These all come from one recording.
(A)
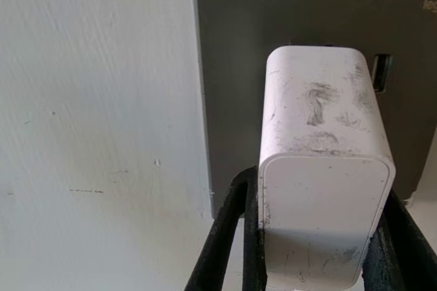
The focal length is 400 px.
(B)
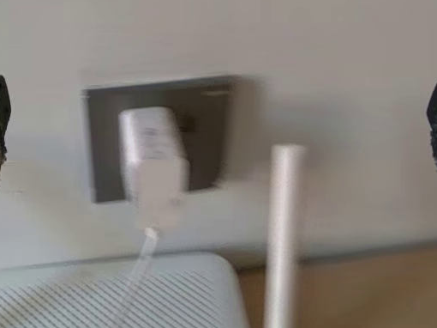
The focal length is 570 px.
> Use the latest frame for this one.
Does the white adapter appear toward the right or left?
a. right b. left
b
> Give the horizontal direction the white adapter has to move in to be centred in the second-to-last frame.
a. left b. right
a
